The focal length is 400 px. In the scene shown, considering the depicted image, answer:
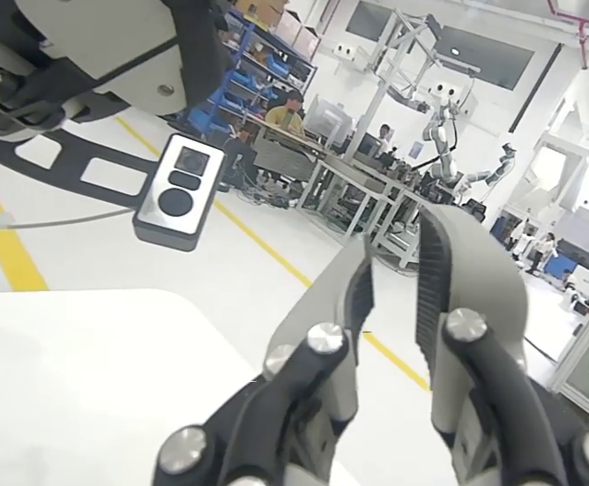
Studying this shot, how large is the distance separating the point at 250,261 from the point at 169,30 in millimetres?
2599

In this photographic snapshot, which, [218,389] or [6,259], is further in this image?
[6,259]

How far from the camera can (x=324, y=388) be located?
81 mm

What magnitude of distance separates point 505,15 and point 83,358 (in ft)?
25.401

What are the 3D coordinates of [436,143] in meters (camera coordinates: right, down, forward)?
(1.432, -0.998, 3.682)

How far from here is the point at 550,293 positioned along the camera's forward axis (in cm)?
556.0

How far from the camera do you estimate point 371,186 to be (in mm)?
3961

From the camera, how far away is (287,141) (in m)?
4.228

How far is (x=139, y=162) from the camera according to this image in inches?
10.82

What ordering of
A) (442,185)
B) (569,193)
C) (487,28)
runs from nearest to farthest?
(442,185)
(569,193)
(487,28)

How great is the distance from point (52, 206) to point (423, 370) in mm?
2150

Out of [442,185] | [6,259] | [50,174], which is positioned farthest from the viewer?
[442,185]

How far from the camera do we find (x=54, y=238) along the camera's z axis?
2085 millimetres

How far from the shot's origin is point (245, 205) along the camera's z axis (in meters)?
3.805

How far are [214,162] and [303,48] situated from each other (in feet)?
18.141

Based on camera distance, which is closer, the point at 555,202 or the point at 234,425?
the point at 234,425

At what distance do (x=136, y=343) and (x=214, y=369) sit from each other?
3.87 inches

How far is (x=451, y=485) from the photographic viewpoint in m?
1.491

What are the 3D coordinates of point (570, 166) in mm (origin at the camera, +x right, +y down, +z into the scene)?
(4688, -1319, 5723)

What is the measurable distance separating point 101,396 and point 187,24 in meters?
0.420

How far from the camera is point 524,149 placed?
5.835m

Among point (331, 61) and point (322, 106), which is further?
point (331, 61)

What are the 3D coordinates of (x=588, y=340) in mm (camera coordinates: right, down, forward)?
(2172, 739, 2476)
